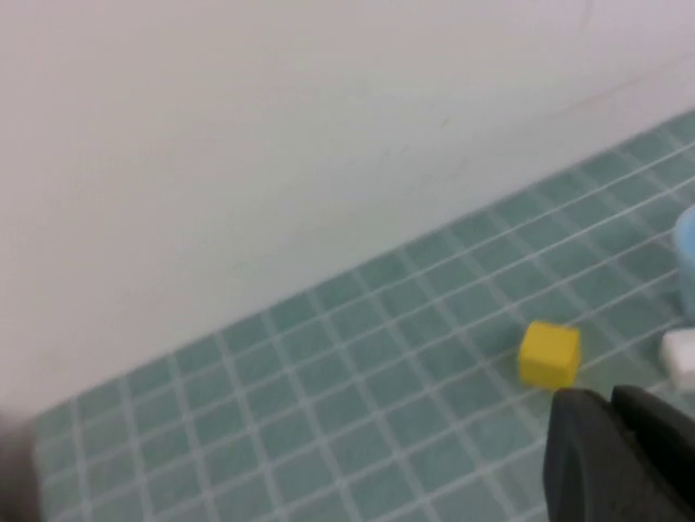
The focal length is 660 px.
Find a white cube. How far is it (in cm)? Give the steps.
Position in the image: (679, 342)
Edges: (678, 330), (678, 387)
Span in the image = 387 - 330 = 57 px
Physical span ≈ 4.1 cm
Depth = focal length × physical span / span in the image = 660 × 4.1 / 57 = 47.5 cm
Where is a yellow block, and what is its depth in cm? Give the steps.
Position in the image: (548, 358)
Edges: (543, 386), (556, 325)
Span in the image = √((556 - 543)² + (386 - 325)²) = 62 px
Physical span ≈ 4.7 cm
Depth = focal length × physical span / span in the image = 660 × 4.7 / 62 = 50.0 cm
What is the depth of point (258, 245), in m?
0.593
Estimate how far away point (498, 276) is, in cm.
59.4
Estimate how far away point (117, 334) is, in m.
0.596
